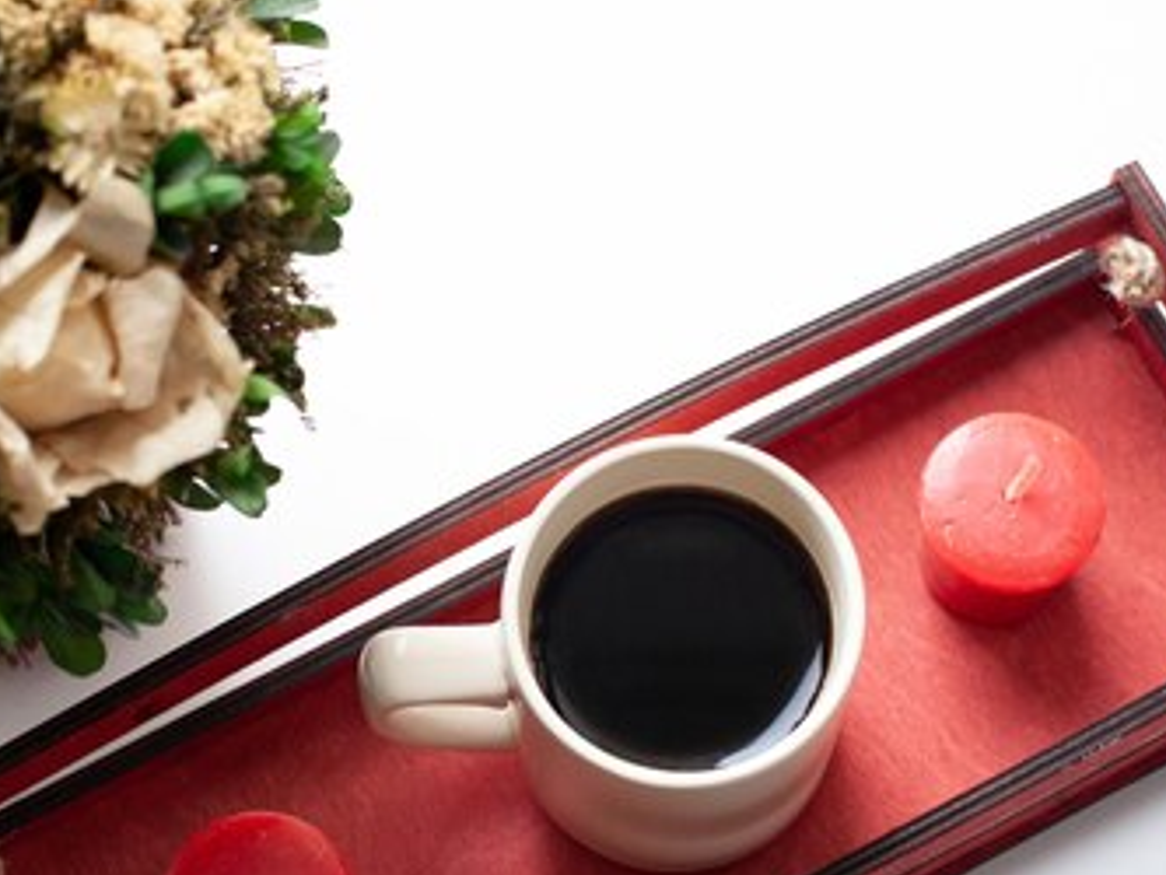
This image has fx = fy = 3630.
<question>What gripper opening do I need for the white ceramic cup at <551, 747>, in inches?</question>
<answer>About 3.8 inches.</answer>
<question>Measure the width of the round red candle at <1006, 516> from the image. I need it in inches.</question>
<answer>About 1.8 inches.</answer>
